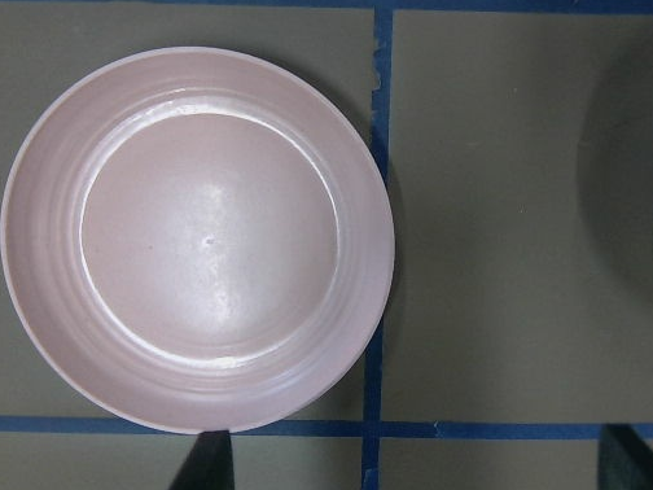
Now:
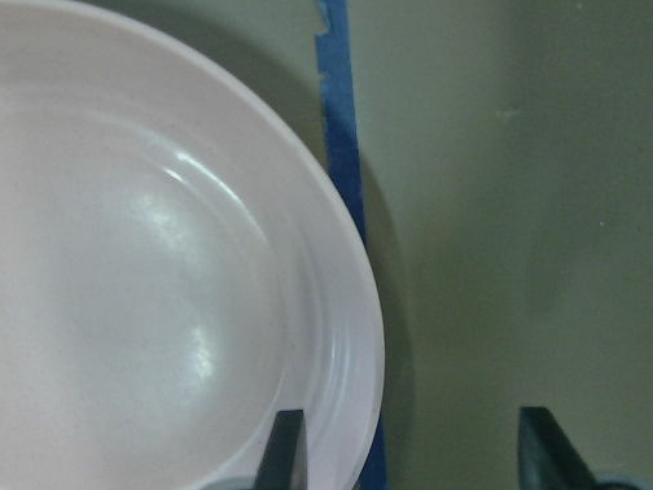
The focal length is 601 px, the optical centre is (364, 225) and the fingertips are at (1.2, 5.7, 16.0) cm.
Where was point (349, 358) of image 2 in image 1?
[372, 273]
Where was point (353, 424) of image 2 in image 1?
[369, 314]
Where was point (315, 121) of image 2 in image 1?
[367, 136]
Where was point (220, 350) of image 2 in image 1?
[292, 265]
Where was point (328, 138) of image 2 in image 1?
[372, 146]
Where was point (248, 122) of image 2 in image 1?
[331, 132]
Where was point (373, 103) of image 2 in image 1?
[399, 129]
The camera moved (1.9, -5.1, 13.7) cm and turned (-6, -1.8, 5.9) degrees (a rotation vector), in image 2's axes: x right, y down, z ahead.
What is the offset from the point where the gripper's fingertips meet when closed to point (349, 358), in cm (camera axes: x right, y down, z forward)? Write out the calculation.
Match in image 1: (372, 273)
Lens distortion: small
Without the rotation = (372, 273) rotated by (6, 1.8, -5.9) degrees = (392, 208)
Disparity in y = 208 - 358 = -150 px
Pixels from centre = 208 - 225 = -17 px
Depth = (focal length * move down - pixels from centre * move ahead) / disparity = (601 * (-5.1) - (-17) * 13.7) / (-150) = (-3065.1 - (-232.9)) / (-150) = -2832.2 / (-150) = 18.9 cm
Right of the camera = (x - centre x) * depth / focal length = (349 - 364) * 18.9 / 601 = -0.5 cm
Down from the camera = (y - centre y) * depth / focal length = (358 - 225) * 18.9 / 601 = 4.2 cm
From the fingertips = (right, down, depth) - fingertips = (-0.5, 4.2, 18.9) - (1.2, 5.7, 16.0) = (-1.7, -1.5, 2.9) cm
Between the fingers? no
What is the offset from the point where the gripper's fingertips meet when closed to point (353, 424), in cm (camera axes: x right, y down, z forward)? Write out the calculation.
Match in image 1: (369, 314)
Lens distortion: small
Without the rotation = (369, 314) rotated by (6, 1.8, -5.9) degrees = (394, 249)
Disparity in y = 249 - 424 = -175 px
Pixels from centre = 249 - 225 = 24 px
Depth = (focal length * move down - pixels from centre * move ahead) / disparity = (601 * (-5.1) - 24 * 13.7) / (-175) = (-3065.1 - 328.8) / (-175) = -3393.9 / (-175) = 19.4 cm
Right of the camera = (x - centre x) * depth / focal length = (353 - 364) * 19.4 / 601 = -0.4 cm
Down from the camera = (y - centre y) * depth / focal length = (424 - 225) * 19.4 / 601 = 6.4 cm
From the fingertips = (right, down, depth) - fingertips = (-0.4, 6.4, 19.4) - (1.2, 5.7, 16.0) = (-1.6, 0.7, 3.4) cm
Between the fingers? no
